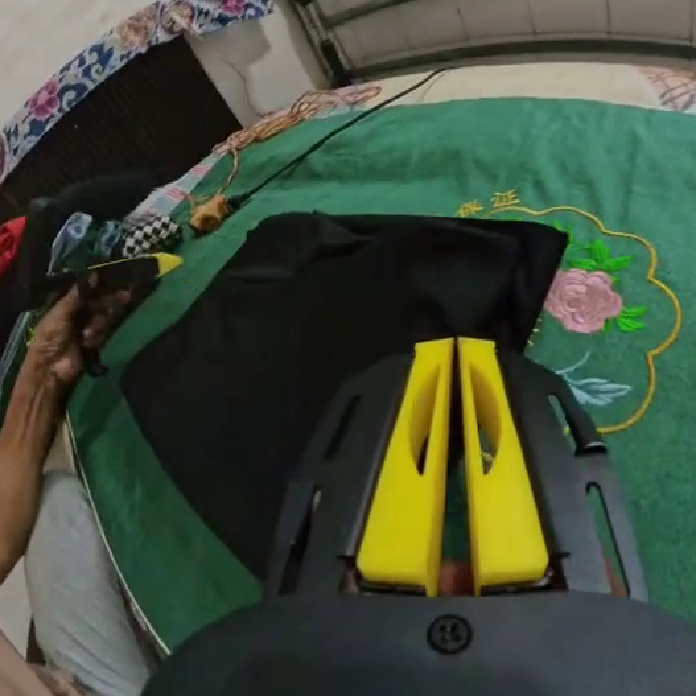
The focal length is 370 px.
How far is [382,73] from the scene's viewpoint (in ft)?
4.760

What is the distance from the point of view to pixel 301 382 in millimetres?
366

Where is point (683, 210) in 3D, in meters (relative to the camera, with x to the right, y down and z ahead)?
(0.333, -0.149, 0.260)

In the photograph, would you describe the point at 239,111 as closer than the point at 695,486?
No

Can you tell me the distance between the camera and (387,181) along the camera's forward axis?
561 millimetres

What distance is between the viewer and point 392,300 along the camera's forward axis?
35.4 cm

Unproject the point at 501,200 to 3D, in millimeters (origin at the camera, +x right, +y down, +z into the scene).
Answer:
(178, -184, 406)

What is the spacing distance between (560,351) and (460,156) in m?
0.358

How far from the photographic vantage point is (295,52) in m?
1.520

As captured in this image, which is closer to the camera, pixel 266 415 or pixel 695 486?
pixel 695 486

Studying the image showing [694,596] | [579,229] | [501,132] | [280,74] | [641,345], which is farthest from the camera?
[280,74]

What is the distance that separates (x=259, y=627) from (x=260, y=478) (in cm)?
29.4

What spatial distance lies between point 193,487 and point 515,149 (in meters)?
0.567

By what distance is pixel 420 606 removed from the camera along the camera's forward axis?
0.049m

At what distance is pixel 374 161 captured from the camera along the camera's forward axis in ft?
1.970

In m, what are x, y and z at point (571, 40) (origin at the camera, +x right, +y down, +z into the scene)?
(0.650, -1.050, 0.831)

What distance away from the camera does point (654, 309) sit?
24.1 cm

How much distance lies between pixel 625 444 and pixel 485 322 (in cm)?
14.8

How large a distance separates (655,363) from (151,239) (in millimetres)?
921

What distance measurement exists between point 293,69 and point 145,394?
68.39 inches

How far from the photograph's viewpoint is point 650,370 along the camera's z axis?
0.220 metres

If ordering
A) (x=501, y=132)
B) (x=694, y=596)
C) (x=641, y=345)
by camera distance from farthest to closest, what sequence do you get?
1. (x=501, y=132)
2. (x=641, y=345)
3. (x=694, y=596)

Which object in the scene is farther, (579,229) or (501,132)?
(501,132)
